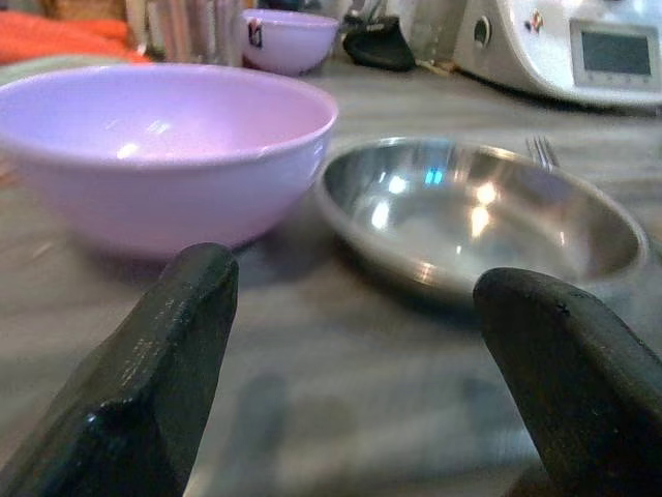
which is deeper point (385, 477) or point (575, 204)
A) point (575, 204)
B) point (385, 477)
A
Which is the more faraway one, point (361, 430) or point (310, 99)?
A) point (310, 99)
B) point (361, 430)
A
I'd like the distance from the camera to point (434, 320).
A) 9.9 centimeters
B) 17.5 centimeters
B
